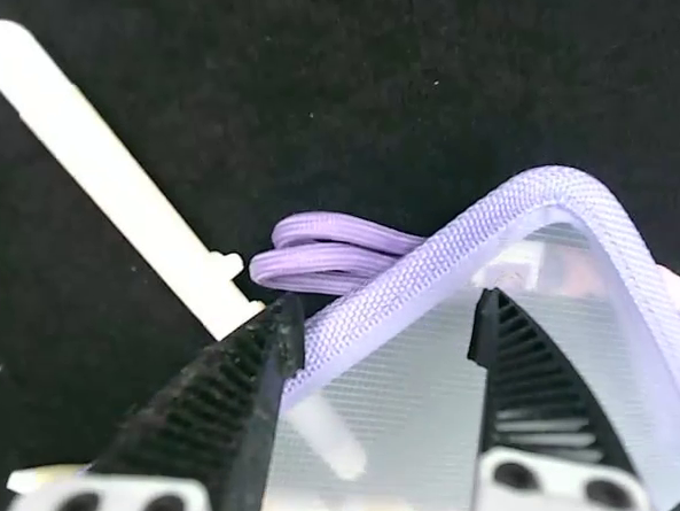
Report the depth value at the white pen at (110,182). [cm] approximately 12.0 centimetres
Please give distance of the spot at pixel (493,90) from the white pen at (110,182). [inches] approximately 3.9 inches
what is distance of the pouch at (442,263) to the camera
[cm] approximately 12.4 centimetres
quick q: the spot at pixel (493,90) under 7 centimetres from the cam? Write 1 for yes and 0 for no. 0
